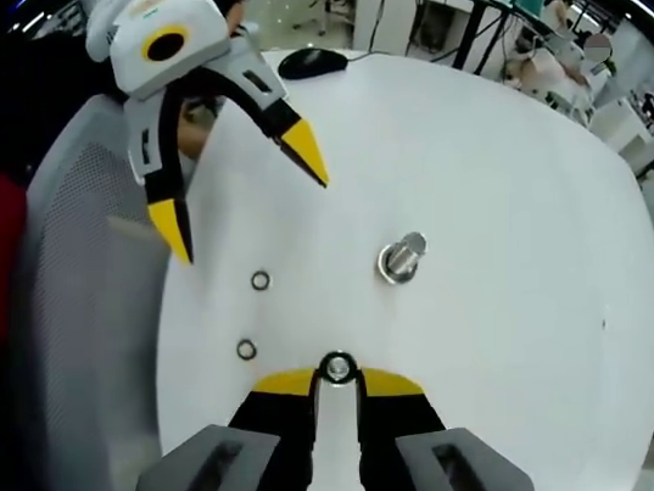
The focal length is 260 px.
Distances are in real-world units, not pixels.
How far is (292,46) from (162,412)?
2.37 metres

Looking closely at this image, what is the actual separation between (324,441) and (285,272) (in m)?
0.16

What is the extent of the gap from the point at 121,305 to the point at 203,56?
0.25 m

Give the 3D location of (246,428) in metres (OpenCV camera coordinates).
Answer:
(-0.023, 0.053, 0.059)

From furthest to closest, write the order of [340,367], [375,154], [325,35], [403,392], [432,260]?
[325,35] > [375,154] > [432,260] > [340,367] > [403,392]

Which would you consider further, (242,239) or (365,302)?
(242,239)

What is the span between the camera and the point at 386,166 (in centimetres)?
27.3

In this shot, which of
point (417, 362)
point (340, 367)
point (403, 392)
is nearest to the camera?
point (403, 392)

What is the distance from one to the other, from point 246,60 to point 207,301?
0.21m

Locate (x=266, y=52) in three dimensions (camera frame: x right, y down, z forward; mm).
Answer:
(-112, -360, 374)

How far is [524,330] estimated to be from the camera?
0.681ft

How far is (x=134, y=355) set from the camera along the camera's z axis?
0.701 feet

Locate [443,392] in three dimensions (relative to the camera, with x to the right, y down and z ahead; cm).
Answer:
(10.7, 13.3, 19.0)

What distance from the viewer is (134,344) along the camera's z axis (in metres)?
0.22

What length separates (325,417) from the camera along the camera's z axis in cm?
18.5

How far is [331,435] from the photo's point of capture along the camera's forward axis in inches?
7.04

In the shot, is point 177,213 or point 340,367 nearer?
point 340,367

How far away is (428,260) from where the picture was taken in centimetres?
23.5

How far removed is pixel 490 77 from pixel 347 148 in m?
2.13

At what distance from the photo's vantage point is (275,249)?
9.38 inches

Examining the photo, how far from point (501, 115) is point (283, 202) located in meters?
0.39

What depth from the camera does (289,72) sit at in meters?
0.32

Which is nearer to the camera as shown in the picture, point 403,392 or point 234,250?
point 403,392
